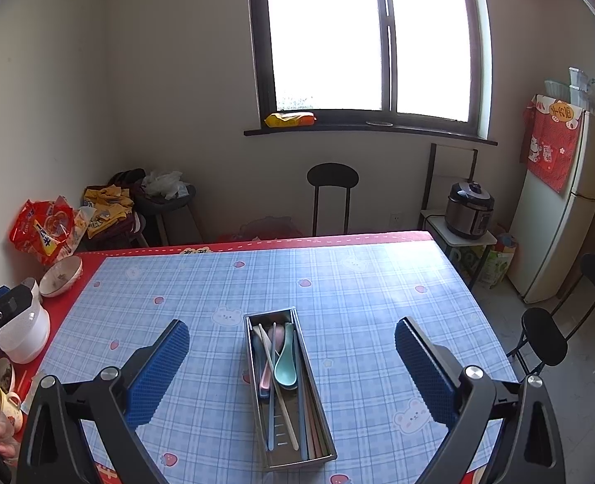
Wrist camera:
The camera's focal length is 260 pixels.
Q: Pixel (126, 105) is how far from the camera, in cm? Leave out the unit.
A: 103.9
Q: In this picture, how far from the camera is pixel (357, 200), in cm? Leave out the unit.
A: 144.4
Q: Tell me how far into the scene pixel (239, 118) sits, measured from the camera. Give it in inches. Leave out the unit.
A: 46.0
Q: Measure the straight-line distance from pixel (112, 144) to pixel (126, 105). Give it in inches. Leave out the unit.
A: 9.4
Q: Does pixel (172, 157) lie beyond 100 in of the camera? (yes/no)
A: no
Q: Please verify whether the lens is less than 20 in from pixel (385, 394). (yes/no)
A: yes
